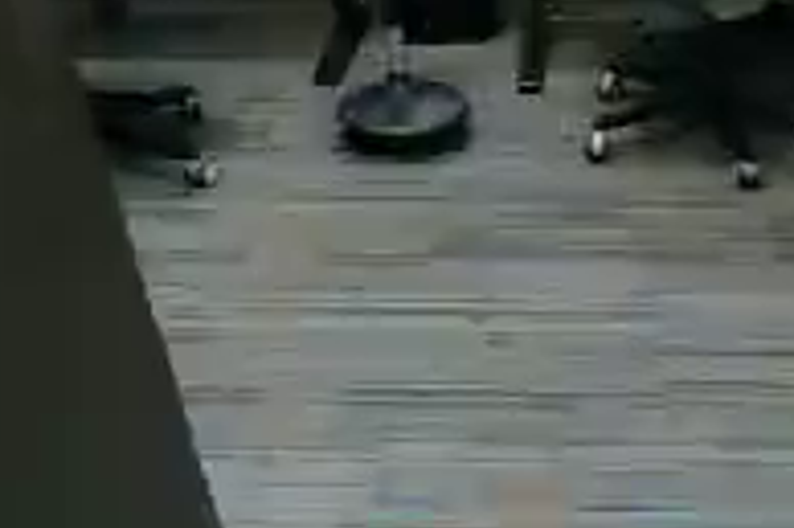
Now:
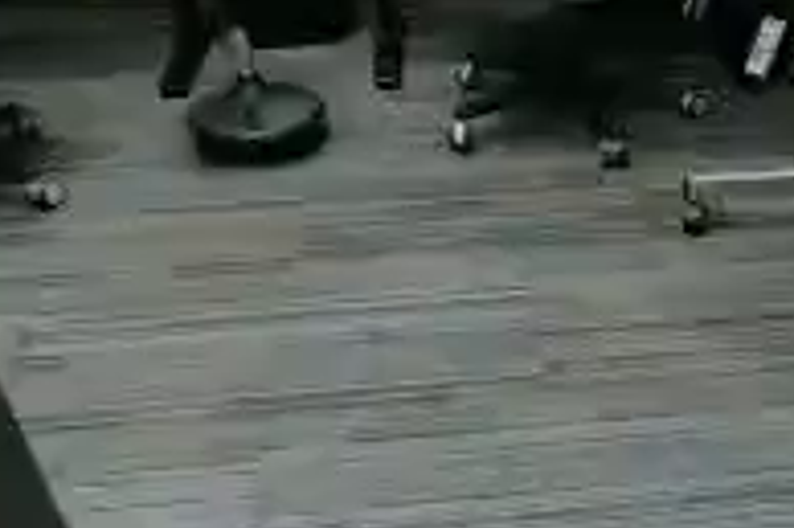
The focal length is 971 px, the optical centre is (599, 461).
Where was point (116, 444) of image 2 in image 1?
[249, 421]
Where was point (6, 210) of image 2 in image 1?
[164, 186]
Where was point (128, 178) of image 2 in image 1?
[278, 162]
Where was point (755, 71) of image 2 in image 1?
out of view
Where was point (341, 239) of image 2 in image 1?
[475, 239]
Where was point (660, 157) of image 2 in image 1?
out of view
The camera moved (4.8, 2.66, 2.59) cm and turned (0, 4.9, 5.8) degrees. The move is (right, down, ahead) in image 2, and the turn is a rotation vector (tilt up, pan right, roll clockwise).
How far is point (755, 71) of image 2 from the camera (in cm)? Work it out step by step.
Same point in image 1: out of view, so can't triangulate
Depth by eye ~ 255.5 cm
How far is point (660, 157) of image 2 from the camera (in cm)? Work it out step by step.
Same point in image 1: out of view, so can't triangulate
Depth by eye ~ 228.0 cm
